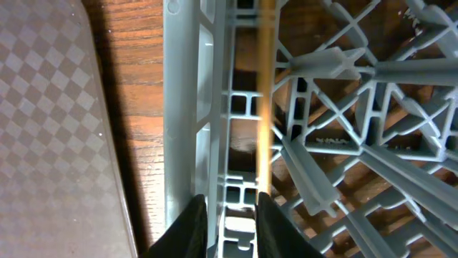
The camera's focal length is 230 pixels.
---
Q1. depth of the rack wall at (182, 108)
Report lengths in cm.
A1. ~7.7 cm

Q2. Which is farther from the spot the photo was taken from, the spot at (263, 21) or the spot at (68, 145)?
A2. the spot at (68, 145)

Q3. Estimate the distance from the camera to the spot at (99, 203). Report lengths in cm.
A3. ~20.3 cm

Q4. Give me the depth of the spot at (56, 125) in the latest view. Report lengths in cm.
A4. ~19.1 cm

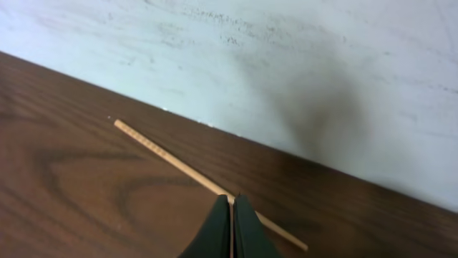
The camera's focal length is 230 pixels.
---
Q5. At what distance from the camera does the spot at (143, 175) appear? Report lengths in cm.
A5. ~24.0 cm

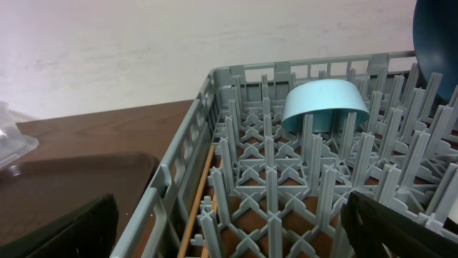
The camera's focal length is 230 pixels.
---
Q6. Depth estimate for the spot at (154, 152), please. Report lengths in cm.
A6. ~42.8 cm

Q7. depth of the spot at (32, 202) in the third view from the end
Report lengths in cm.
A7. ~21.0 cm

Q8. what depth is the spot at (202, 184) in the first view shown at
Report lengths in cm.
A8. ~11.2 cm

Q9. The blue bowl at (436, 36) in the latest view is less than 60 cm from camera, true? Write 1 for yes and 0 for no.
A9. 1

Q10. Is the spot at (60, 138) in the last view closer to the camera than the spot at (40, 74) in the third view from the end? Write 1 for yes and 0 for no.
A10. 0

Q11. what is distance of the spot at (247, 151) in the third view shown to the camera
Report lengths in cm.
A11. ~36.6 cm

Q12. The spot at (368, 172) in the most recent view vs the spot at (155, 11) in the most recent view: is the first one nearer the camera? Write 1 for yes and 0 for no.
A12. 1

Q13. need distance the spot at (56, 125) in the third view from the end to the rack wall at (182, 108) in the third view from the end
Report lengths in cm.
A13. ~17.1 cm

